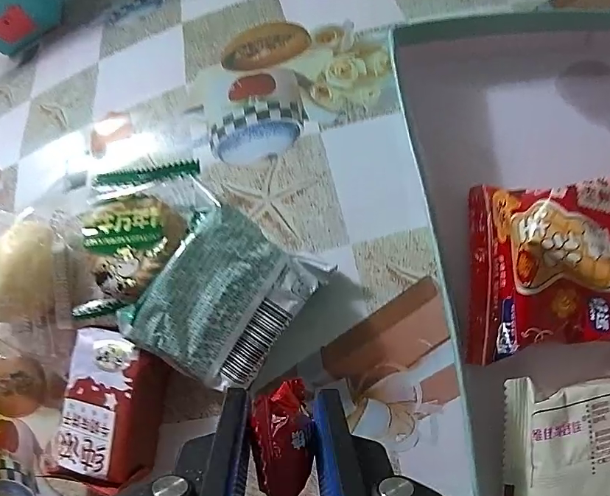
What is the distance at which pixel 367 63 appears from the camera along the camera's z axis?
9.12 inches

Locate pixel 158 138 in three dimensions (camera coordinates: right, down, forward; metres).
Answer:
(-0.082, -0.064, 0.244)

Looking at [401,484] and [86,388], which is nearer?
[401,484]

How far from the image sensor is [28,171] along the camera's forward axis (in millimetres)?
264

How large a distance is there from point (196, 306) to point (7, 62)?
0.348 metres

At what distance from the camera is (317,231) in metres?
0.205

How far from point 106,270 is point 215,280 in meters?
0.066

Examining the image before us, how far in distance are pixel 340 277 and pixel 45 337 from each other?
152 mm

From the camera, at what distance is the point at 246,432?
0.325 feet

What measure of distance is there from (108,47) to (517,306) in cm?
31.0

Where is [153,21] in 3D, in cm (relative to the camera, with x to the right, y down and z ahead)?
(-10.7, -16.7, 28.7)

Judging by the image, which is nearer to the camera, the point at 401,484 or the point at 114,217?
the point at 401,484

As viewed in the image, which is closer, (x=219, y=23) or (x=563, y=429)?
(x=563, y=429)

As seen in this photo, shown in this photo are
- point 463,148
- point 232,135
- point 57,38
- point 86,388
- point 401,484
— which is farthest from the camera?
point 57,38

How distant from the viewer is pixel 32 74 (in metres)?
0.306

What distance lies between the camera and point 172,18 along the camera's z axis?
283 mm

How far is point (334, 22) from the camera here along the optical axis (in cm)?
24.8

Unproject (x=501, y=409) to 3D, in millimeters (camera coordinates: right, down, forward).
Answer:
(79, 63, 160)

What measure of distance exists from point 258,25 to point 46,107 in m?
0.165

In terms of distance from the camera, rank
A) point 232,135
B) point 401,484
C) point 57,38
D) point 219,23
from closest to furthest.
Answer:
point 401,484 < point 232,135 < point 219,23 < point 57,38

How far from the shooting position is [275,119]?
0.230 meters

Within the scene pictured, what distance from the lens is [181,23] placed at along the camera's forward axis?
10.92 inches

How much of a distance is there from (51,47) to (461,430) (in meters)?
0.399
